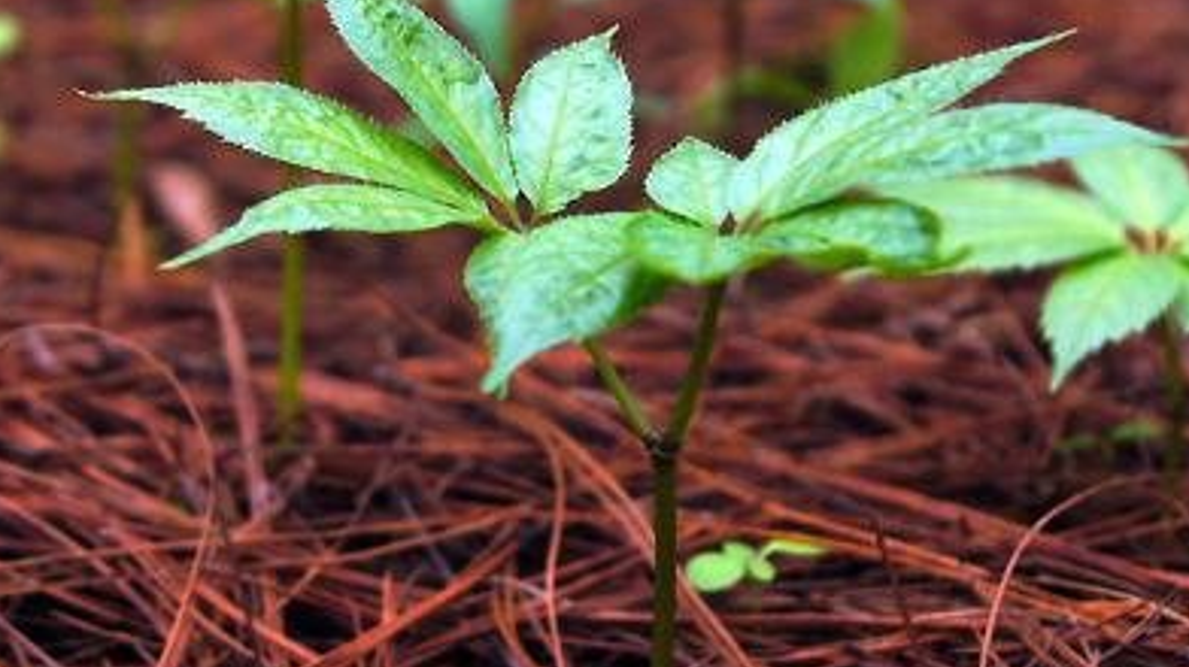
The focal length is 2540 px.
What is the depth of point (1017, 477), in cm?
50.3
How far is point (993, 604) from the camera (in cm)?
45.1
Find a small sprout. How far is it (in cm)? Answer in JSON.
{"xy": [620, 253], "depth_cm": 36.0}
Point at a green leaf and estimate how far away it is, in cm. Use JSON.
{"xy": [911, 137], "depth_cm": 36.5}
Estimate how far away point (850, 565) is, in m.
0.48
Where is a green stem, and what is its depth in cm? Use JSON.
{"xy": [662, 568], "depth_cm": 38.3}
